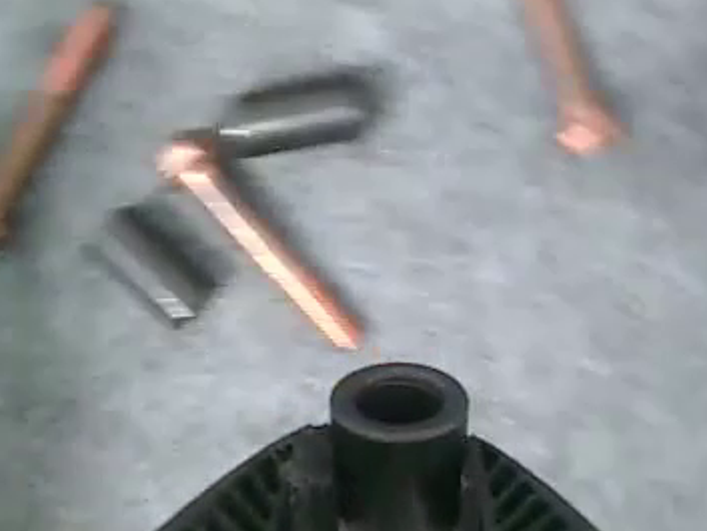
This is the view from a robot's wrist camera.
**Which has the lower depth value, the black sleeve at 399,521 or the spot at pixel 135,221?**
The black sleeve at 399,521.

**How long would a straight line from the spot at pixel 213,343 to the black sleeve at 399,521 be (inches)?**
6.2 inches.

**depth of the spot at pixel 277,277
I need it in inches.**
10.0 inches.

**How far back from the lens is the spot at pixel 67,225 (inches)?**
10.7 inches.

